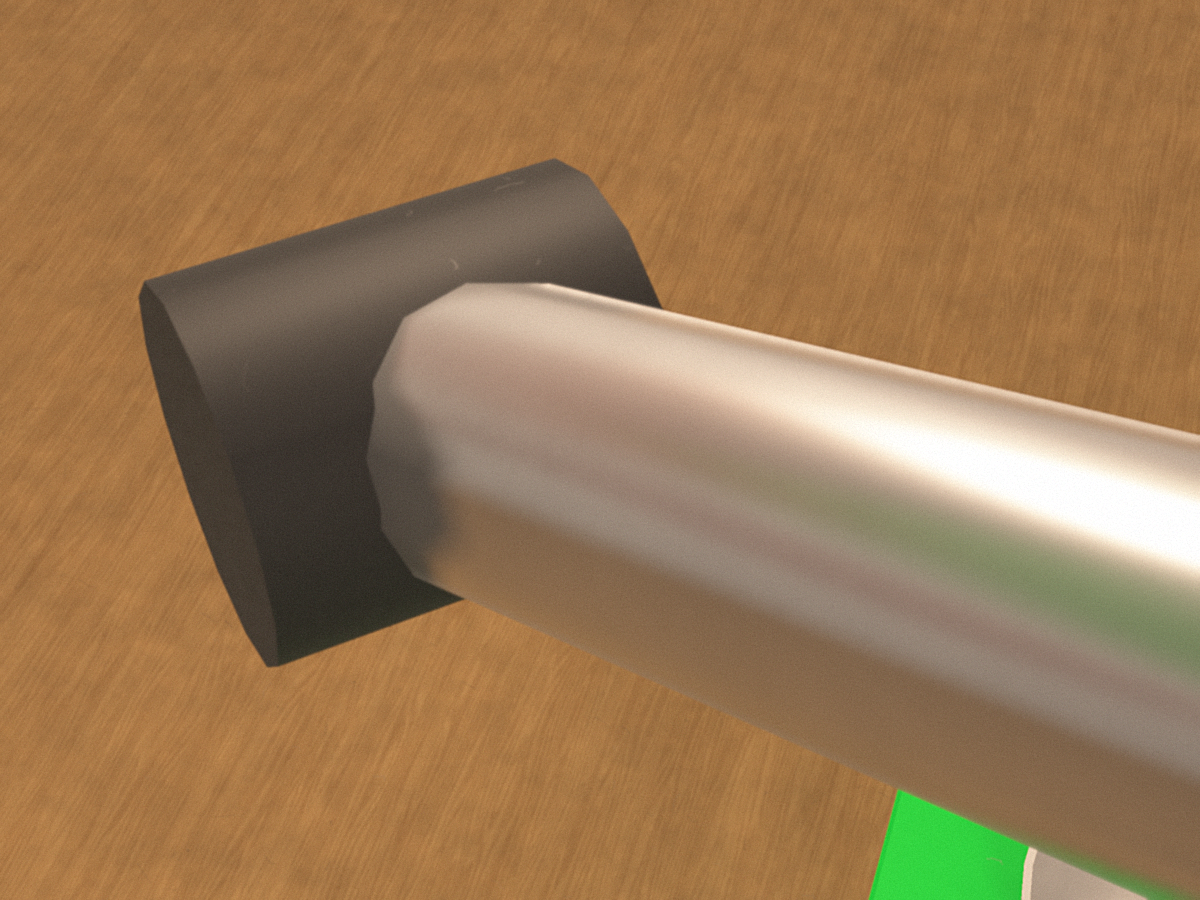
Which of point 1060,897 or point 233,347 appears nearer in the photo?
point 233,347

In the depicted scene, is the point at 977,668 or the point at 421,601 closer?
the point at 977,668

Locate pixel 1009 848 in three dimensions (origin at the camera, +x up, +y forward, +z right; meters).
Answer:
(-0.159, 0.839, 0.164)

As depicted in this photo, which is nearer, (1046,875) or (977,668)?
(977,668)

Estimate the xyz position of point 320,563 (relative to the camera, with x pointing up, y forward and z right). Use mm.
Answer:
(-21, 393, -52)

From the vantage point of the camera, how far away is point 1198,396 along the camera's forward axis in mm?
2101

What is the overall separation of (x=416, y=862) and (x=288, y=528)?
1.390m

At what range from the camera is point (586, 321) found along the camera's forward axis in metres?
0.370

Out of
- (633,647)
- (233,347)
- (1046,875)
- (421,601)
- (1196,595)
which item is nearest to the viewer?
(1196,595)

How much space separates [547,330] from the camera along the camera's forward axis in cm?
37.2

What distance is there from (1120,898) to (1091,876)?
1.7 centimetres

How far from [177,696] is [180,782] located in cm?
9.1

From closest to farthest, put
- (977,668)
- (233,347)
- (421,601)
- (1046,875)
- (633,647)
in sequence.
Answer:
1. (977,668)
2. (633,647)
3. (233,347)
4. (421,601)
5. (1046,875)

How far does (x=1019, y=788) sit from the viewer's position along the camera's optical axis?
0.912 ft

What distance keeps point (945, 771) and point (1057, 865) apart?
1.723ft

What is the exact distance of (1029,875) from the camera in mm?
751

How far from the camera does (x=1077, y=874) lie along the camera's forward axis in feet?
2.619

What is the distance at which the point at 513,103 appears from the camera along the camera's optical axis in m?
2.416

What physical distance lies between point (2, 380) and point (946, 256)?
988 millimetres

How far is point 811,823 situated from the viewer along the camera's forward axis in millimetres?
1761

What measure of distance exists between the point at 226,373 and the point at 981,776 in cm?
16.9

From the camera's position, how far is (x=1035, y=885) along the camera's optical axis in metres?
0.769

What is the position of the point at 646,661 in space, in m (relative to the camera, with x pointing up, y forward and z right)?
(-0.035, 0.345, 0.008)
